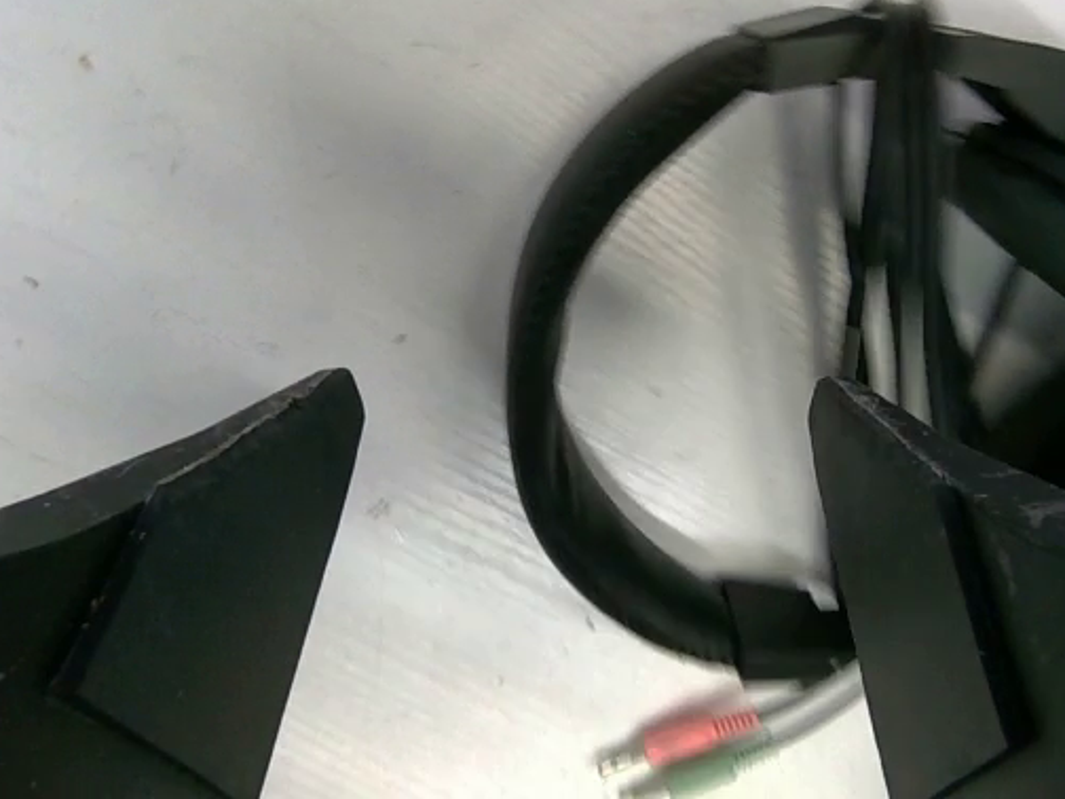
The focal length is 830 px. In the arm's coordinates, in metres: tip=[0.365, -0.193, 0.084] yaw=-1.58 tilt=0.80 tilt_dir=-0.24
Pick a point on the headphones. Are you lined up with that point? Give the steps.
Headphones: pixel (537, 335)
Where the gripper would land if lowered vertically: (542, 343)
Gap right in the image ≈ -0.001 m
Gap up in the image ≈ 0.002 m
Image right, in the arm's axes = (cos(yaw), sin(yaw)) = (cos(-1.58), sin(-1.58)) = (-0.009, -1.000)
Image up, in the arm's axes = (-sin(yaw), cos(yaw)) = (1.000, -0.009)
Move = gap right · image right + gap up · image up = -0.001 · (-0.009, -1.000) + 0.002 · (1.000, -0.009) = (0.002, 0.001) m
Goal = tip + move = (0.365, -0.193) + (0.002, 0.001) = (0.367, -0.192) m
Distance to move = √(0.002² + 0.001²) = 0.002 m
Lined up (within 0.02 m)? 0.002 < 0.02, so yes
